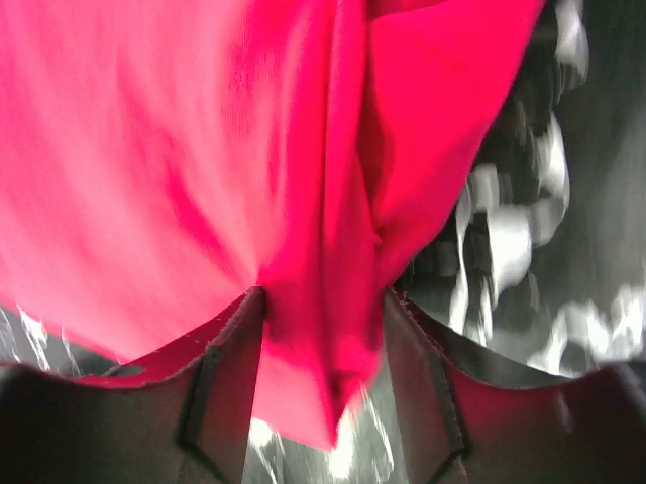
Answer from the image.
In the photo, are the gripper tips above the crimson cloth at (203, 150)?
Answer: No.
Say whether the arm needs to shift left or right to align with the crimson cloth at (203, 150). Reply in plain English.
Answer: The answer is left.
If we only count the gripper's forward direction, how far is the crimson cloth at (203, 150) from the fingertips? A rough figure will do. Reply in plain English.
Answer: Roughly 41 mm.
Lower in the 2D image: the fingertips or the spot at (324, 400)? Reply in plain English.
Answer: In the 2D image, the spot at (324, 400) appears lower than the fingertips.
